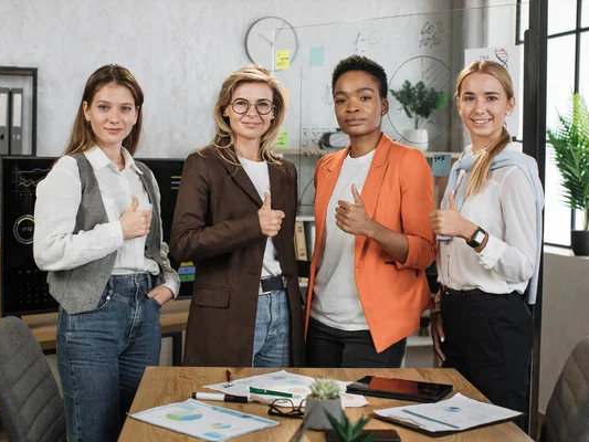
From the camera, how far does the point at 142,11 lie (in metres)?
5.15

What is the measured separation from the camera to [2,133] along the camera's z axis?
4692mm

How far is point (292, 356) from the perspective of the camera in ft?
7.73

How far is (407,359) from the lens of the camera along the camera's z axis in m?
4.67

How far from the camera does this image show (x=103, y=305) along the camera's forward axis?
222 cm

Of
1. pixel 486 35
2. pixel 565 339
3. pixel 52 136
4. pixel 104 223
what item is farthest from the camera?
pixel 52 136

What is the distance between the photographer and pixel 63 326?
222 centimetres

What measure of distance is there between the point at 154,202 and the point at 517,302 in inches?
46.3

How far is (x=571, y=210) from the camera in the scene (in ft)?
15.6

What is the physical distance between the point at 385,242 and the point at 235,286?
0.46 metres

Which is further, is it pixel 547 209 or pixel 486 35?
pixel 547 209

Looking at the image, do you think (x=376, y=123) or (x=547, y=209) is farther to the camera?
(x=547, y=209)

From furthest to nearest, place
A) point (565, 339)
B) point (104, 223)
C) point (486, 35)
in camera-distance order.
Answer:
point (565, 339)
point (486, 35)
point (104, 223)

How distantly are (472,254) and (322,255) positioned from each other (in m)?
0.47

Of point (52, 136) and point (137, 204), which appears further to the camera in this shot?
point (52, 136)

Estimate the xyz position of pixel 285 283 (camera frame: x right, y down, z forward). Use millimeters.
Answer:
(-27, 191, 2359)

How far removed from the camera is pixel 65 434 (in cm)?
212

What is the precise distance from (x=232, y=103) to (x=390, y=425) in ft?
3.81

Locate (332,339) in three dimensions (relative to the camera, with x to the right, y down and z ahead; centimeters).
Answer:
(12, 37, 238)

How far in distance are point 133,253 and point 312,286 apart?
566mm

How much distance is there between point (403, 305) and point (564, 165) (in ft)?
7.50

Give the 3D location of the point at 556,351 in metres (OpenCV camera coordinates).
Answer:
(1.48, 0.74, 4.37)

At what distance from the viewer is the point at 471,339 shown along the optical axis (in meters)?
2.34
